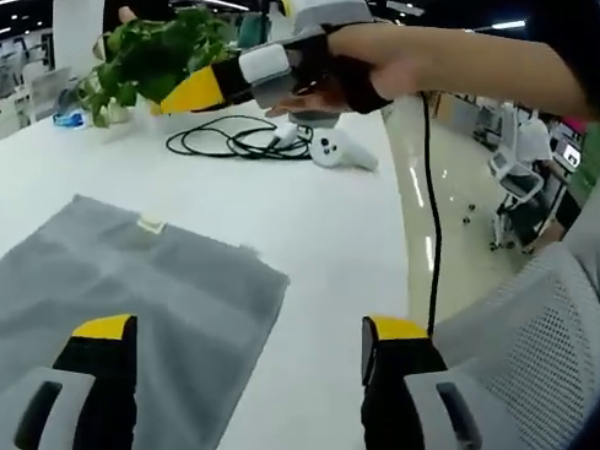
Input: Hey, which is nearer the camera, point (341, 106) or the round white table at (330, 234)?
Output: Point (341, 106)
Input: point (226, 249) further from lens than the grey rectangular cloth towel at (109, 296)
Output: Yes
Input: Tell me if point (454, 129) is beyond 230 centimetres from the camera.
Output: Yes
